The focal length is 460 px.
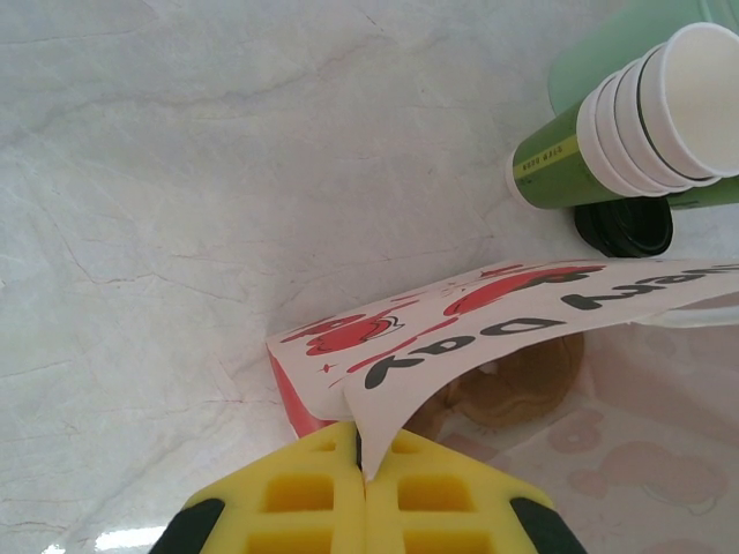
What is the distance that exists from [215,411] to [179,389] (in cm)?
2.8

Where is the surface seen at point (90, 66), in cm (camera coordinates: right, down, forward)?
(-17.9, -13.9, 29.4)

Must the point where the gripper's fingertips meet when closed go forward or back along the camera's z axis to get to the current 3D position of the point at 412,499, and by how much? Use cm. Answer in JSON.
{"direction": "back", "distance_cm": 2.0}

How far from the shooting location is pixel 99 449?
0.28 m

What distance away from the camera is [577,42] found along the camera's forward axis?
0.40 m

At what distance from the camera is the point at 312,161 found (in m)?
0.34

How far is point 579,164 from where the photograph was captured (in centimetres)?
30.5

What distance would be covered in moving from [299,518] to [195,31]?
0.35m

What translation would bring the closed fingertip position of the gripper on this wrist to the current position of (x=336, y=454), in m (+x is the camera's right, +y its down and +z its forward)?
(-0.005, -0.005, -0.015)

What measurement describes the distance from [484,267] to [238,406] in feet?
0.72

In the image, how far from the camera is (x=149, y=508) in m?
0.28

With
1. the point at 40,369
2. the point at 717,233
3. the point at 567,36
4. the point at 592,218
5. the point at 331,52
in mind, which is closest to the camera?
the point at 40,369

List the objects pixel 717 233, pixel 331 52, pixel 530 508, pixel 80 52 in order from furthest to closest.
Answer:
pixel 717 233, pixel 331 52, pixel 80 52, pixel 530 508

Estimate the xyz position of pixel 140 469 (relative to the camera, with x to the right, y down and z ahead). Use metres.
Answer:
(-0.141, 0.121, 0.285)

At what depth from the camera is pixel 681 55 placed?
0.25m

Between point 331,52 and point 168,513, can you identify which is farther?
point 331,52

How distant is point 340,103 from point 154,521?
1.041ft

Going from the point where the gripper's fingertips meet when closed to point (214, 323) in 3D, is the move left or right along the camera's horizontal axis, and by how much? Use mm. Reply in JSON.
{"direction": "left", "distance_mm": 101}

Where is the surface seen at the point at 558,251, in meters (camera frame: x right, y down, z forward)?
(0.175, -0.025, 0.404)

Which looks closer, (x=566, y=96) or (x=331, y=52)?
(x=331, y=52)

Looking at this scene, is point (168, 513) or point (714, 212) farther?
point (714, 212)

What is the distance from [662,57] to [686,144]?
0.05 meters

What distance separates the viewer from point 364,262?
34.4cm

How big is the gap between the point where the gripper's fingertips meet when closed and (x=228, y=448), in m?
0.24

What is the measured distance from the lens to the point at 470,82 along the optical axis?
15.28 inches

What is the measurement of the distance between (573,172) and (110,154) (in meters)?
0.31

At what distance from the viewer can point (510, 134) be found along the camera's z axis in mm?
397
